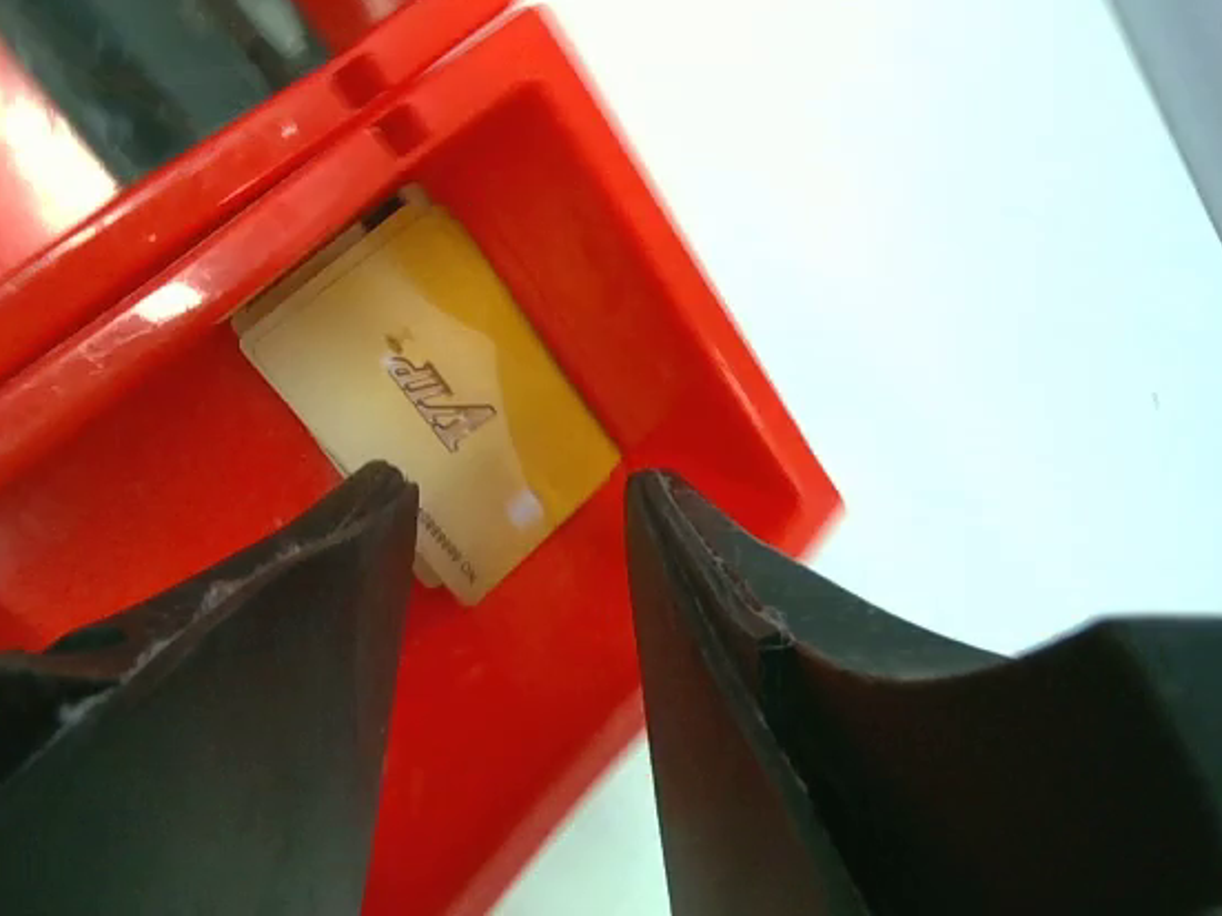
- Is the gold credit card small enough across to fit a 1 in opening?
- Nope
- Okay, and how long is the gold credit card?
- 3.4 in
